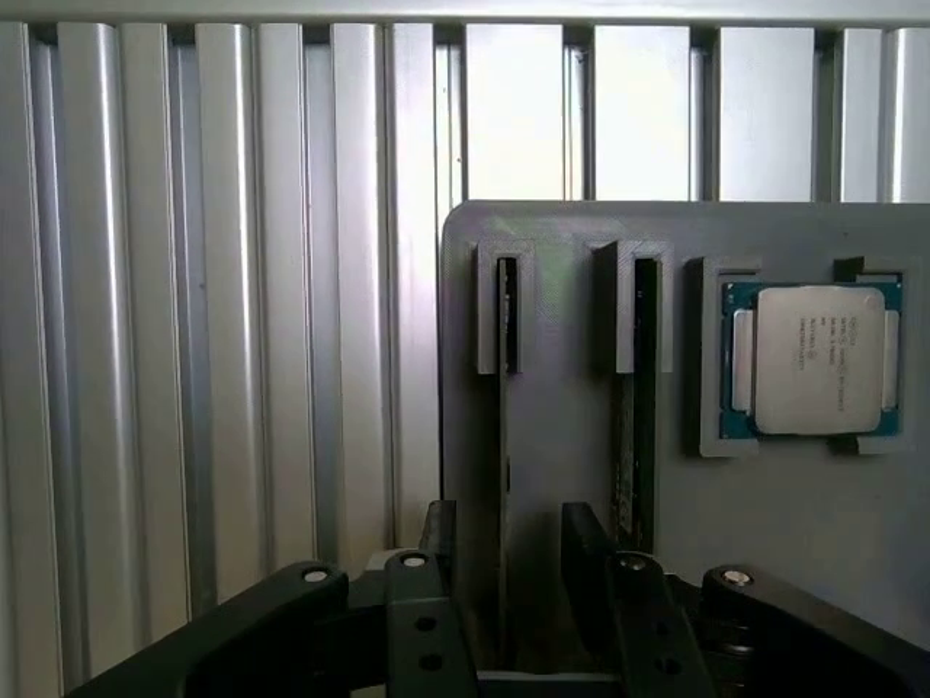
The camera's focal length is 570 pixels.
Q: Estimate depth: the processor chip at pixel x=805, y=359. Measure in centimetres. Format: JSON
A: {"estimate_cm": 16.0}
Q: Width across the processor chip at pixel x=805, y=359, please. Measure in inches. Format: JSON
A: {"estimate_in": 2.0}
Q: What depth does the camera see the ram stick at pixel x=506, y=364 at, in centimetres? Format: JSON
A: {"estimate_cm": 15.3}
